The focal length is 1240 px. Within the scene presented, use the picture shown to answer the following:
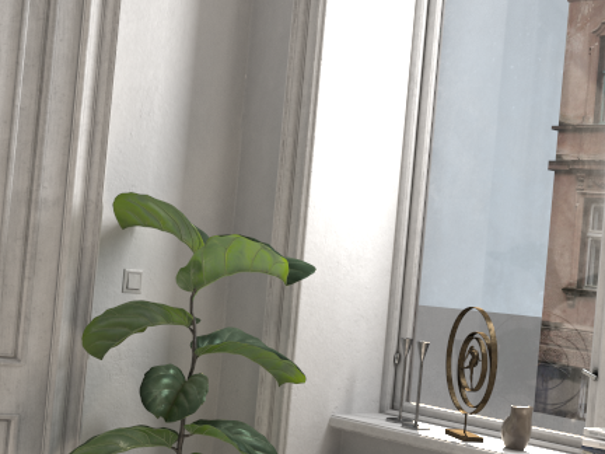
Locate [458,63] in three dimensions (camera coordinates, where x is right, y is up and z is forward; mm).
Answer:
(550, 577, 4425)

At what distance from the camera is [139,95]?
411 centimetres

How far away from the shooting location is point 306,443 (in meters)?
4.23

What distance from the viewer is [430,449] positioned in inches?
158

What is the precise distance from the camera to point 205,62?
430 centimetres

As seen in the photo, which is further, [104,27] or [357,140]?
[357,140]

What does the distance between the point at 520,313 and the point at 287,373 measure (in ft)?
2.67

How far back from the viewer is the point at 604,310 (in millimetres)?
3905

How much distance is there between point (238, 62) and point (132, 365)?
3.73 feet

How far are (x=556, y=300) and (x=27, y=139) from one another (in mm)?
1780

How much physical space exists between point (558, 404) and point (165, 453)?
4.35 ft

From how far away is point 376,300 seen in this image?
175 inches

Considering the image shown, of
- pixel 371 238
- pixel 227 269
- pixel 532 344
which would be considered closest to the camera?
pixel 227 269

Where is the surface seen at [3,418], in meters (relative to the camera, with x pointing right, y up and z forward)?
(-0.94, -0.60, 3.87)

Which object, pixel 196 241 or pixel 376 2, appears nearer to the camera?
pixel 196 241

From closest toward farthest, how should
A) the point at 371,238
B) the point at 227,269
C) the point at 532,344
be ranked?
1. the point at 227,269
2. the point at 532,344
3. the point at 371,238

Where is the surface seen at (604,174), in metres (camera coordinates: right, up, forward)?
(0.95, 0.17, 3.99)

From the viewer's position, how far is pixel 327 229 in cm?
425

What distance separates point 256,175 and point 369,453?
1033 millimetres

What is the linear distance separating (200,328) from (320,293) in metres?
0.45

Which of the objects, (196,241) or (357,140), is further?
(357,140)

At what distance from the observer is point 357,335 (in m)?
4.39

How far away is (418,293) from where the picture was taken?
176 inches
